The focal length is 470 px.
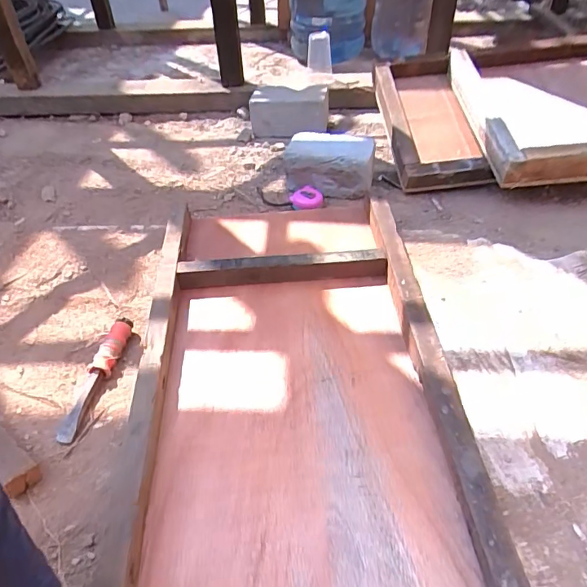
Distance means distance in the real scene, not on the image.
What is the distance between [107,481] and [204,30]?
1.902 meters

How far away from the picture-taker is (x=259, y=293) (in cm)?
78.5

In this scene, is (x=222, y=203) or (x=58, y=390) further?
(x=222, y=203)

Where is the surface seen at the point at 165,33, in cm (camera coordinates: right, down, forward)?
(-57.2, -115.7, 208.0)

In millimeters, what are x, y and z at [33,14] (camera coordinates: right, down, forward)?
(-1123, -1204, 2012)

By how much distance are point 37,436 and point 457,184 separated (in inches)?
35.98

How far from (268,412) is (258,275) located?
0.255m

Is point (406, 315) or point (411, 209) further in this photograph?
point (411, 209)

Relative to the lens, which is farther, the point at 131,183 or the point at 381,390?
the point at 131,183

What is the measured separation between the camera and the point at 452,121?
110.1cm

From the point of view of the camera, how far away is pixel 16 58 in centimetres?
146.4

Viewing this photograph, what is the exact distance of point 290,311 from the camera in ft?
2.475

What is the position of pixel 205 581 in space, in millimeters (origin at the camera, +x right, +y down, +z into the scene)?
(-90, 295, 477)

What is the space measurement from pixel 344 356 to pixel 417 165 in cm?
52.9

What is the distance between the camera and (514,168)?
35.34 inches

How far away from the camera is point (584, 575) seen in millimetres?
484

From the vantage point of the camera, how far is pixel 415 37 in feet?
5.285

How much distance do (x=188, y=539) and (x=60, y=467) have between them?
20.9 cm

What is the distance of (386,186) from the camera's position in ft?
3.533

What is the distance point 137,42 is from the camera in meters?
2.008

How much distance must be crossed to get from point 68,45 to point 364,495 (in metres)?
2.489

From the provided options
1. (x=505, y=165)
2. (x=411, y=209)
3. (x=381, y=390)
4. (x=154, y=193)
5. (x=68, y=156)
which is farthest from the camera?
(x=68, y=156)

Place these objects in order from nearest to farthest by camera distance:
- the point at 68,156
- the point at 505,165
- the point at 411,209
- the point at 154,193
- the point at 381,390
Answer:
the point at 381,390, the point at 505,165, the point at 411,209, the point at 154,193, the point at 68,156
